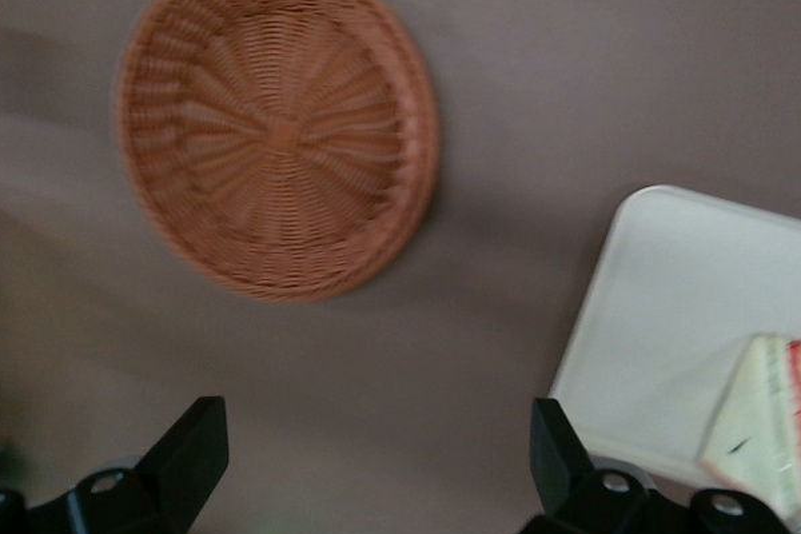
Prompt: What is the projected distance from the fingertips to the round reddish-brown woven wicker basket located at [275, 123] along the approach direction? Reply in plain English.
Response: Measured along the approach axis, the fingertips are short of the round reddish-brown woven wicker basket located at [275, 123] by 0.33 meters.

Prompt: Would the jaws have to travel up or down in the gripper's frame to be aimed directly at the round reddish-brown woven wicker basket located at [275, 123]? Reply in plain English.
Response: In the tool frame, pointing straight at the round reddish-brown woven wicker basket located at [275, 123] requires the gripper to move up.

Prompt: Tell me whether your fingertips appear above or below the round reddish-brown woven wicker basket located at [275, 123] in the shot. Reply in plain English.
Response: The fingertips appear below the round reddish-brown woven wicker basket located at [275, 123] in the shot.

